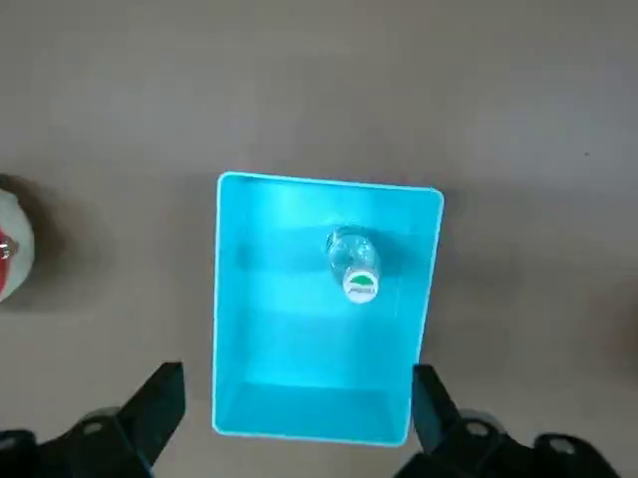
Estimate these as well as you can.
[request] Identify whichever of the bottle at (354, 265) and the point at (388, 427) lies farther from the camera.
[reply] the point at (388, 427)
[request] Find the distance between the point at (342, 348) and the camera. I need it in inches.
[reply] ~21.8 inches
[request] does the point at (277, 202) exceed 42 inches in distance from the camera
Reply YES or NO.
[reply] NO
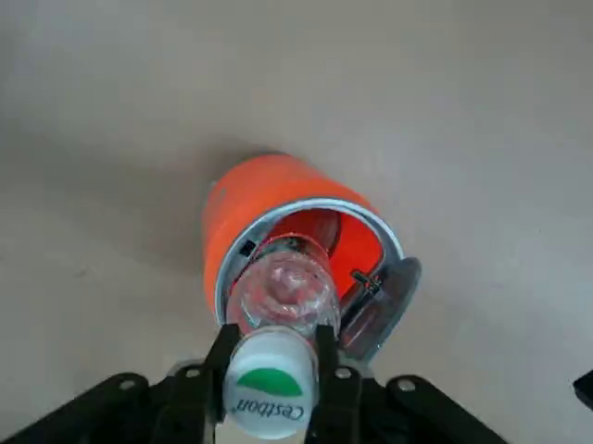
[request] Identify whichever of the point at (251, 295) and the lid at (380, 310) lies farther from the camera.
[reply] the lid at (380, 310)
[request] Find the distance between the point at (170, 361) and the camera. I need it in inches.
[reply] ~20.4 inches
[request] does the point at (23, 207) exceed 38 inches in distance from the camera
Reply YES or NO.
[reply] NO
